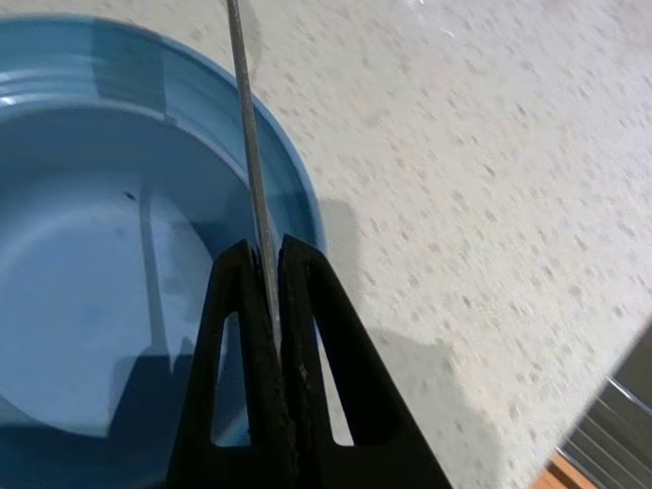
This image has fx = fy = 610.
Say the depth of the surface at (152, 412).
19.4cm
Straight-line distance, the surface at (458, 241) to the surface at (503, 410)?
6.5cm
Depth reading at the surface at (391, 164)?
25.4cm
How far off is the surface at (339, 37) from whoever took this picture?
27.5cm
